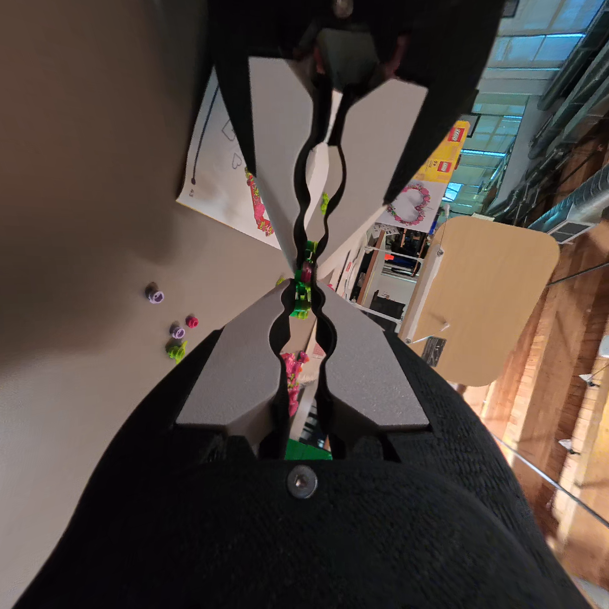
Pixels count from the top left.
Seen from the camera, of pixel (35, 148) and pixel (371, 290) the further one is pixel (371, 290).
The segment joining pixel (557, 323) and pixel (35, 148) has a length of 532.5cm.
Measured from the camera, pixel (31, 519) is 11.5cm away.
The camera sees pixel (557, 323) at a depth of 377.7cm.
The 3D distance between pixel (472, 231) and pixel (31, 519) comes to 62.9cm.
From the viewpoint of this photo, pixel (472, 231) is 49.0cm away.
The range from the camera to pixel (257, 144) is 10.8cm.
